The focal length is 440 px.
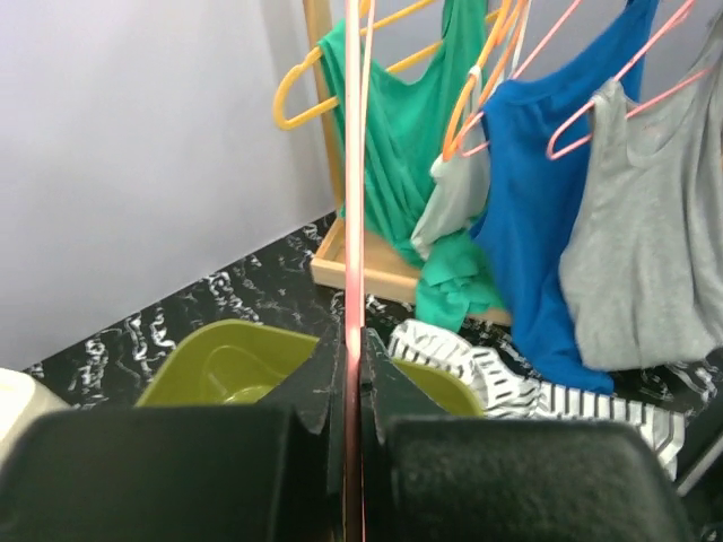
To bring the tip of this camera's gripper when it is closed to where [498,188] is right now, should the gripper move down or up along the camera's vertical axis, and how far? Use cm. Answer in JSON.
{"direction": "up", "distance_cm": 12.2}

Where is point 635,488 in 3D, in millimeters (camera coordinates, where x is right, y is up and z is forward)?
(19, -15, 31)

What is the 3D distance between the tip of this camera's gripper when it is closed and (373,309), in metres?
0.62

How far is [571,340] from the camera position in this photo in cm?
63.3

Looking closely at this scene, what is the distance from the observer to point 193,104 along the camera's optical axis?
65.9cm

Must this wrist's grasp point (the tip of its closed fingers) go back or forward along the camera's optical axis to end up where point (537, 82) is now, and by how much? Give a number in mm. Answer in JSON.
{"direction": "forward", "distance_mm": 314}

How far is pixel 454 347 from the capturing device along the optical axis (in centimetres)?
65.1

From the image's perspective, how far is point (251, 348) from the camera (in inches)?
23.29

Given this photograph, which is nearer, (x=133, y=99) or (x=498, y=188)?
(x=498, y=188)

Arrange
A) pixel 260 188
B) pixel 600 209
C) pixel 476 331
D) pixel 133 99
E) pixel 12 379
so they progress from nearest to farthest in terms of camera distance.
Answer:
pixel 12 379 → pixel 600 209 → pixel 133 99 → pixel 476 331 → pixel 260 188

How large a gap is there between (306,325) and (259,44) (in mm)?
454

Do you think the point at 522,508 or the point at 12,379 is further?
the point at 12,379

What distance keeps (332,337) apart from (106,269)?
2.419 ft

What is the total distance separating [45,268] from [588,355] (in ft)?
2.69

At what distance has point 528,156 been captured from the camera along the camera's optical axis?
1.737 ft

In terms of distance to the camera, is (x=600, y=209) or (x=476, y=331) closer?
(x=600, y=209)

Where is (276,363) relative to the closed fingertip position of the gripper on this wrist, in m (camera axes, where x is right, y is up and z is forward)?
(-0.117, -0.101, 0.454)

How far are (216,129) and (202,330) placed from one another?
13.30 inches

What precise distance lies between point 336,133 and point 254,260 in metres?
0.35

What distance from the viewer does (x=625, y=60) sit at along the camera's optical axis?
0.51m

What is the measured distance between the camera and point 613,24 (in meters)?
0.48

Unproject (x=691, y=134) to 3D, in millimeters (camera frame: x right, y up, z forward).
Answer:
(387, 165, 512)

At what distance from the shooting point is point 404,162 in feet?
2.21

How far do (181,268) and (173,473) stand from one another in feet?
2.81

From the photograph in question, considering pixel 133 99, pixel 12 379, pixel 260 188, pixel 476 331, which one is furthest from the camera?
pixel 260 188

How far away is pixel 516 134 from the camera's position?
1.622 feet

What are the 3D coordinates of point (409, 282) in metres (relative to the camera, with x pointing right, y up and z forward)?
(0.077, -0.013, 0.737)
